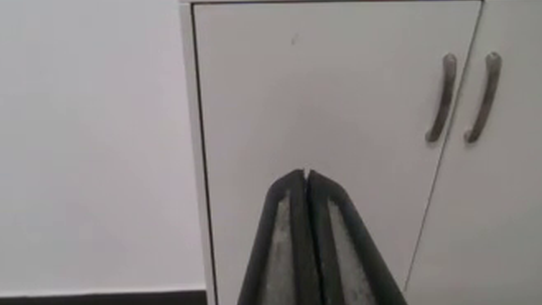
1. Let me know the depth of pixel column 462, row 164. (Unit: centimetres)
49.1 cm
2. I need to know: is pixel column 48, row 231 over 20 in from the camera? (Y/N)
Y
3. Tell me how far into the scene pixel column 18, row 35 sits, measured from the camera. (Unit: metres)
0.639 m
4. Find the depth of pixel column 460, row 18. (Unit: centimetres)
40.9 cm
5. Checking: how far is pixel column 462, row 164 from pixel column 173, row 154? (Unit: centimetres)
40.2 cm
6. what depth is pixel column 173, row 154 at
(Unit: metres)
0.751 m
